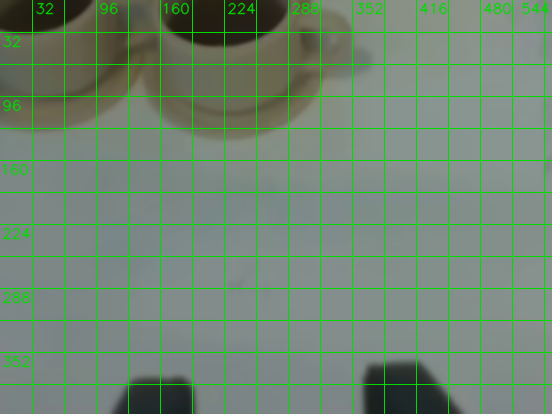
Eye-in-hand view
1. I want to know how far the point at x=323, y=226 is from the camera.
15.5 in
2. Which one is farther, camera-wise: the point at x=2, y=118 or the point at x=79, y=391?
the point at x=2, y=118
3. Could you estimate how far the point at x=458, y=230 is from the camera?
15.4 in
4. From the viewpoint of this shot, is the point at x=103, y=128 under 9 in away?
nope
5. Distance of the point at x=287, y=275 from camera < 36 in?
yep
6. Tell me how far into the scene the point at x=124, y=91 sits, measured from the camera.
17.0 in
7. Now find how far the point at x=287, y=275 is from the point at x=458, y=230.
2.3 in
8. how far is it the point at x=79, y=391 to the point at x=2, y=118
4.6 in
